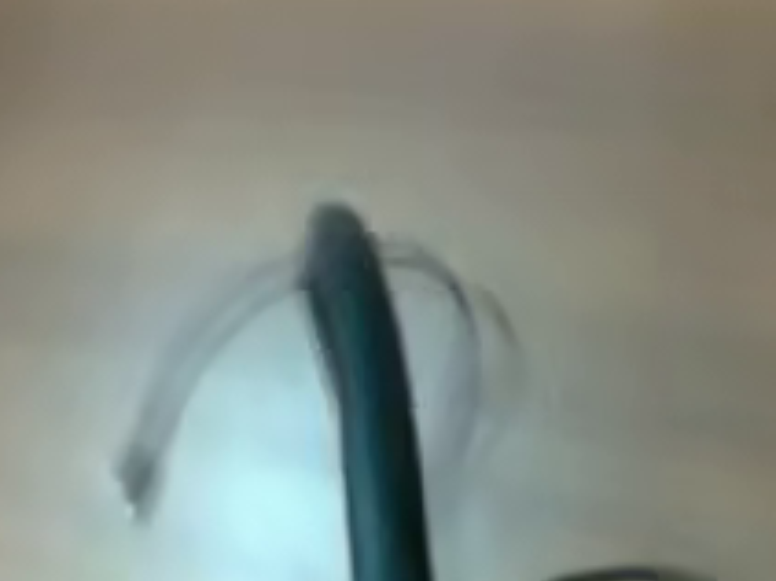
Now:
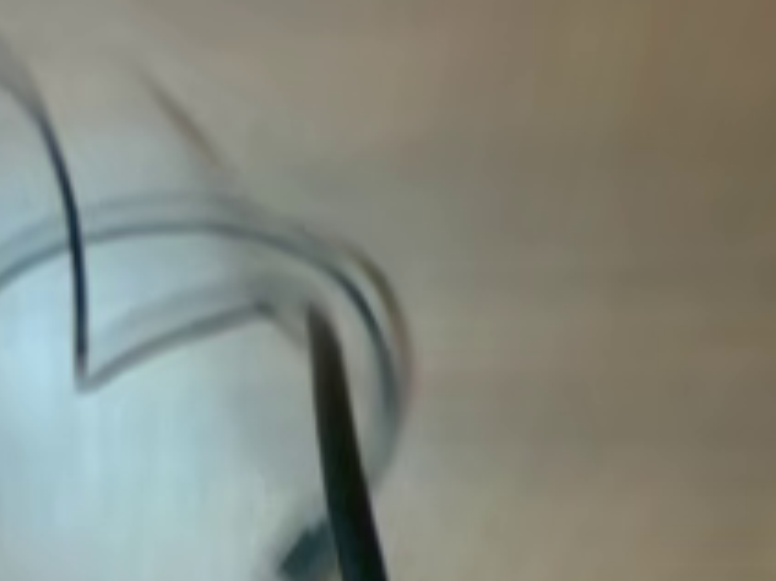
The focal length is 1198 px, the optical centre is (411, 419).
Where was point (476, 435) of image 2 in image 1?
out of view
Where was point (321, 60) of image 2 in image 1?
out of view
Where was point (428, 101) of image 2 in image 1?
out of view
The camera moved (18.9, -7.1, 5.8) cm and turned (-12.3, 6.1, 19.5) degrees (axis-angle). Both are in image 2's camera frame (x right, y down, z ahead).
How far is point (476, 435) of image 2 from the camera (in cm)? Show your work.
Same point in image 1: out of view, so can't triangulate
Estimated depth ~ 34.0 cm
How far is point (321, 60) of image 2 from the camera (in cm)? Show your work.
Same point in image 1: out of view, so can't triangulate
Estimated depth ~ 36.4 cm
